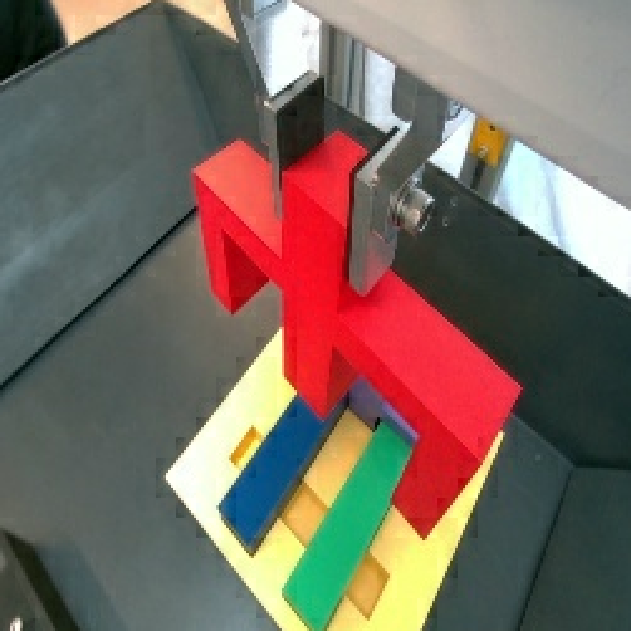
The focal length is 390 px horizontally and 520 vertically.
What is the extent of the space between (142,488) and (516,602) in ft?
1.233

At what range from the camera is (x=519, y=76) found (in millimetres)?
64

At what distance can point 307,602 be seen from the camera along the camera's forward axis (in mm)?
290

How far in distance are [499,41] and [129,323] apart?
0.499m

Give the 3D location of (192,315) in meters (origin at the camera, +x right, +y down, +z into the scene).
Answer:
(-0.156, 0.000, 0.494)

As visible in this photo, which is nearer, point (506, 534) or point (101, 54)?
point (506, 534)

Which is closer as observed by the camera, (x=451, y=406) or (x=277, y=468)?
(x=451, y=406)

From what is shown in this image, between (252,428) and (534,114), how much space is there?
348 millimetres

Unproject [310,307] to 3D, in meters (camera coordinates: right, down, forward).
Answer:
(-0.002, -0.002, 0.163)

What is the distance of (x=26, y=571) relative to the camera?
1.073ft

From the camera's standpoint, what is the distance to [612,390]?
0.367m

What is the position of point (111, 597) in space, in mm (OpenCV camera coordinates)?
(-189, 196, 358)

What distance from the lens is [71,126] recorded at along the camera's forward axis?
1.589 ft

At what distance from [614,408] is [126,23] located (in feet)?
2.173

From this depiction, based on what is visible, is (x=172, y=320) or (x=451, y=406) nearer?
(x=451, y=406)

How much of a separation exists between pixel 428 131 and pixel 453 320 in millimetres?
381

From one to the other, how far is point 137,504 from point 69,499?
70mm

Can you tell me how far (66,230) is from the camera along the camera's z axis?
47.7 cm

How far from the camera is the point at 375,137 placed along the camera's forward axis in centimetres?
42.1

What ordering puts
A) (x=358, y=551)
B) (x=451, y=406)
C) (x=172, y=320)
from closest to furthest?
(x=451, y=406)
(x=358, y=551)
(x=172, y=320)

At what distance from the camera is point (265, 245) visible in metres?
0.169

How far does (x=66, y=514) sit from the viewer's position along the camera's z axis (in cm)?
38.8

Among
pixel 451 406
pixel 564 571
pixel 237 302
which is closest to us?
pixel 451 406
